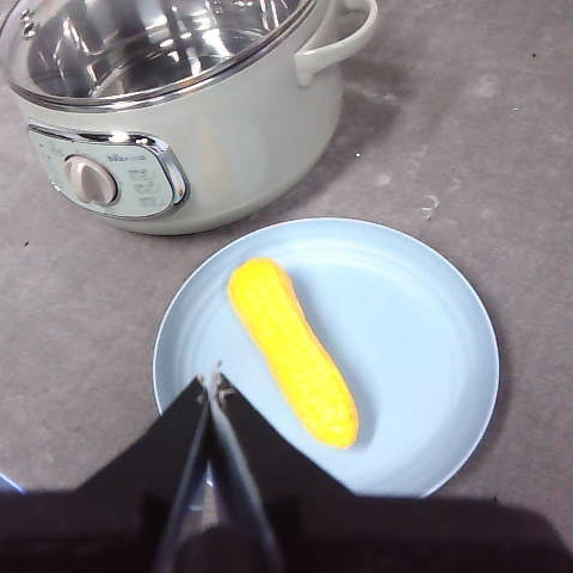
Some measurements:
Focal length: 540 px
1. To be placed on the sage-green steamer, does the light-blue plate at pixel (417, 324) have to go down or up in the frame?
up
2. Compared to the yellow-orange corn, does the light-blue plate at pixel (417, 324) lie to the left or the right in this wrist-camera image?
right
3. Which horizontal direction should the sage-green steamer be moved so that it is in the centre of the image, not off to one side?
right
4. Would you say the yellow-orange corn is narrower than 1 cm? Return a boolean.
false
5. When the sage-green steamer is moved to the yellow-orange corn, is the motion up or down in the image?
down
